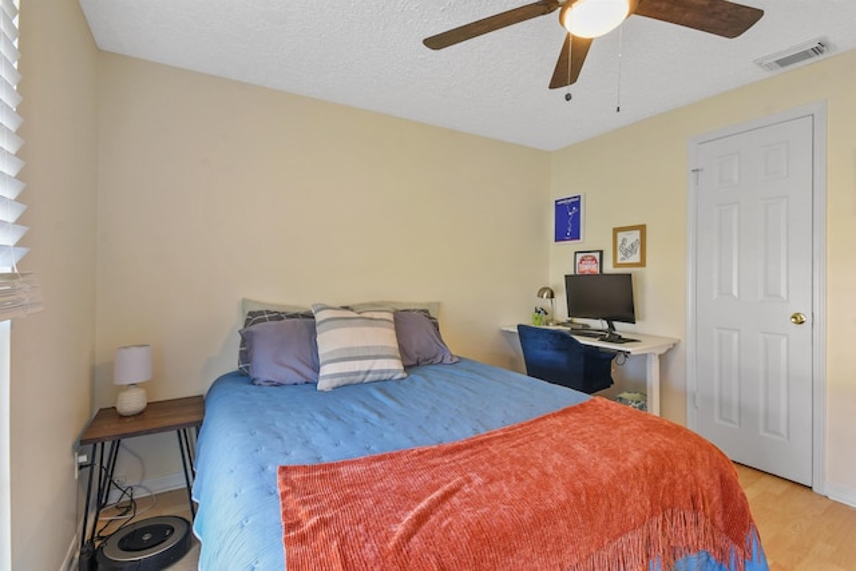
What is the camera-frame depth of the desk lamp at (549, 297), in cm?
363.7
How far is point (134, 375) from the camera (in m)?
1.94
